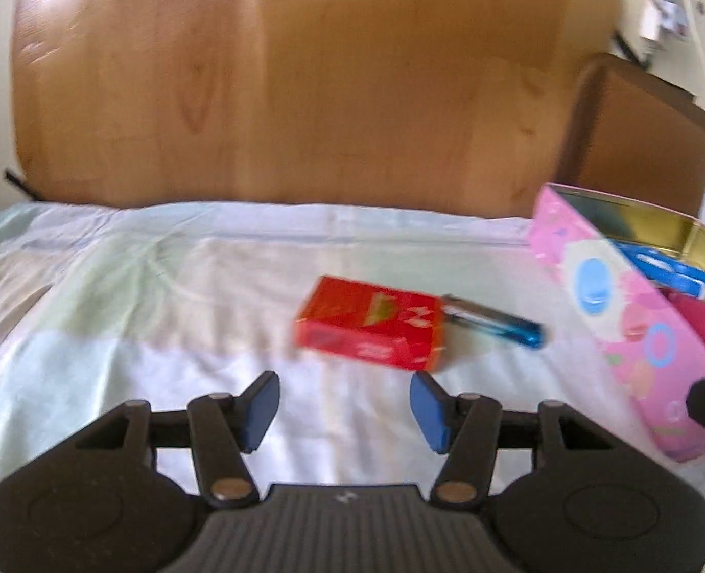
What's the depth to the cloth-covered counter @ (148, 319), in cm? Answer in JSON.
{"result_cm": 24}

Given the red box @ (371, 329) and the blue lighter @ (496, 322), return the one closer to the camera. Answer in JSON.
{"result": "red box"}

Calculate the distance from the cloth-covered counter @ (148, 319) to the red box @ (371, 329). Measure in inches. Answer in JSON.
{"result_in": 6}

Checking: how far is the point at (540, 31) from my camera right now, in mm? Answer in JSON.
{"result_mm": 319}

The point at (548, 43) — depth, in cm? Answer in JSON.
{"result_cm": 33}

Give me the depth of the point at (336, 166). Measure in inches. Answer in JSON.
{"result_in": 16}

